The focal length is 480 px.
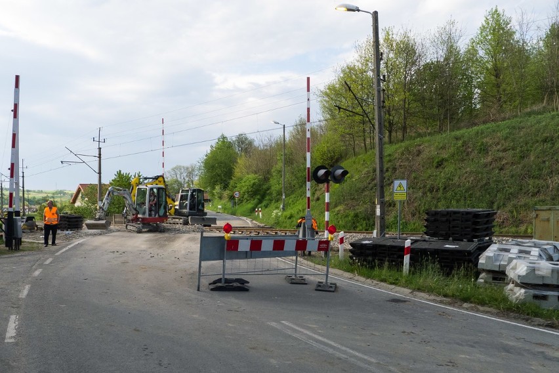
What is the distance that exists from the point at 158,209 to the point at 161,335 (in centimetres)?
2193

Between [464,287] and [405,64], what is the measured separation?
100 ft

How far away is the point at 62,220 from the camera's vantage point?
2772cm

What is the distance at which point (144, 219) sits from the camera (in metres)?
27.1

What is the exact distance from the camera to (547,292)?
28.5 feet

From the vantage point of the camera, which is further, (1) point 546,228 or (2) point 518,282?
(1) point 546,228

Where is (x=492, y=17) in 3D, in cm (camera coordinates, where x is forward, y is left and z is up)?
(3672, -1637, 1299)

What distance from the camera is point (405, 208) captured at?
29562 millimetres

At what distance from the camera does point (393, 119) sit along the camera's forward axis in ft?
129

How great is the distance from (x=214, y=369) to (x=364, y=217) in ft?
88.4

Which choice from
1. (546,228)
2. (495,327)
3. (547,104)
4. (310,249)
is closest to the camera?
(495,327)

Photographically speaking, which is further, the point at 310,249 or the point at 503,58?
the point at 503,58

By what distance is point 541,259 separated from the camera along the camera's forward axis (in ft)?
33.8

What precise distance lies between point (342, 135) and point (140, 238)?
84.9 feet

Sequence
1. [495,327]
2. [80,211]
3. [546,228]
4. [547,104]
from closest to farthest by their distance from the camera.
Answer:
[495,327] → [546,228] → [547,104] → [80,211]

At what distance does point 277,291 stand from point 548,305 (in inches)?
199

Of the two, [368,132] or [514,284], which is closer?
[514,284]

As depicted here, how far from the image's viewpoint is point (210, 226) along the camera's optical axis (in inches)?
1254

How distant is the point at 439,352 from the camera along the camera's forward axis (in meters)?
5.95

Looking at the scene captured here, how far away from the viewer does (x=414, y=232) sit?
2478 cm

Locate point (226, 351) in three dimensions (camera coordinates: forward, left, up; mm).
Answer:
(5613, 628, -1939)

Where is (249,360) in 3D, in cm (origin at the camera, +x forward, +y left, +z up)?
(532, 33, -193)

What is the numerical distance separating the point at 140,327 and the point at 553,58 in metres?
36.7
